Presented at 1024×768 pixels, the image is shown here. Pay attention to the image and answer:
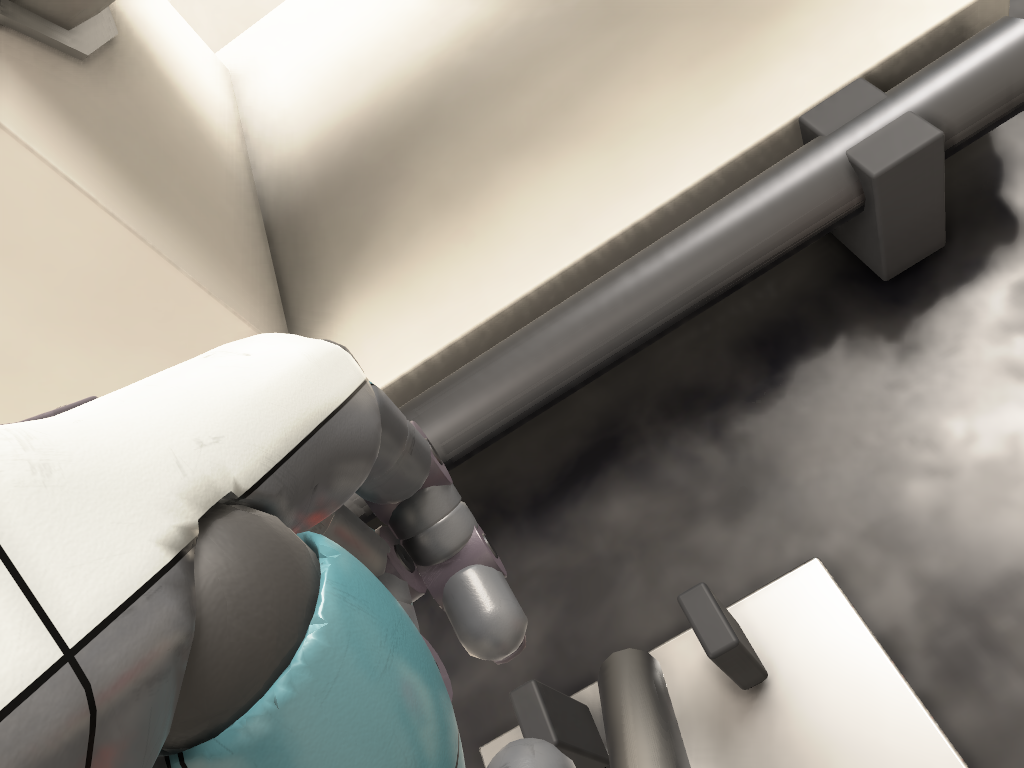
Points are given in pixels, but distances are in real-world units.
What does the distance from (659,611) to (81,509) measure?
326 millimetres

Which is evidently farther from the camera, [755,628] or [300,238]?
[300,238]

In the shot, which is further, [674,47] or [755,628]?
[674,47]

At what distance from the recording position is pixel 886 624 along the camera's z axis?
322mm

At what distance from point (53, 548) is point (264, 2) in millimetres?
2835

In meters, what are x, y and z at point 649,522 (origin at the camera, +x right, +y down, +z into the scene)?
(0.071, 0.071, 0.393)

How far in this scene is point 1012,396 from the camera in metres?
0.346

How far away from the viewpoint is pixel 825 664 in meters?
0.311

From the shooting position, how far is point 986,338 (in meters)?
0.365

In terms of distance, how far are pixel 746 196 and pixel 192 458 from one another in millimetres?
328

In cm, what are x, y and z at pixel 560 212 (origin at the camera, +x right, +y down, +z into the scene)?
(2.7, -9.5, 42.3)

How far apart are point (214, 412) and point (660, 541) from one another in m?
0.313

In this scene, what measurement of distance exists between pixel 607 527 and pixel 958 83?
0.268 m

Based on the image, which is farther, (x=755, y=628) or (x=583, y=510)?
(x=583, y=510)

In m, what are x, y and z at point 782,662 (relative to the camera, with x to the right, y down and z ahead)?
(0.113, 0.117, 0.319)

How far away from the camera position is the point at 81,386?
16.55 inches

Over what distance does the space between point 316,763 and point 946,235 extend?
0.419 meters

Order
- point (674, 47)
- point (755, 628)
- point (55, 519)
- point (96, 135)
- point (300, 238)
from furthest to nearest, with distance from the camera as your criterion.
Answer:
point (300, 238)
point (674, 47)
point (96, 135)
point (755, 628)
point (55, 519)

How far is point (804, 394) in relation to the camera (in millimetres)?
391

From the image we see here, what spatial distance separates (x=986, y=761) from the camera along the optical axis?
0.285m

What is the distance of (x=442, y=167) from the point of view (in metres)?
0.495

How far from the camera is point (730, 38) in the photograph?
1.422 feet

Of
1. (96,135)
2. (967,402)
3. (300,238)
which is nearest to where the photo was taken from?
(967,402)
